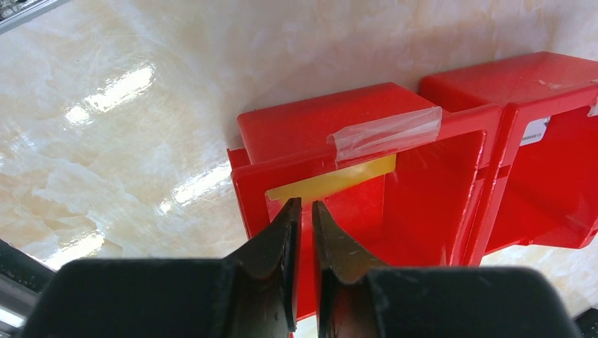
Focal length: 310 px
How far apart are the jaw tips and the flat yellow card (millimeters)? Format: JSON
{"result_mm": 49}

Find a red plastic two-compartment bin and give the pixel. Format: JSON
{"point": [317, 116]}

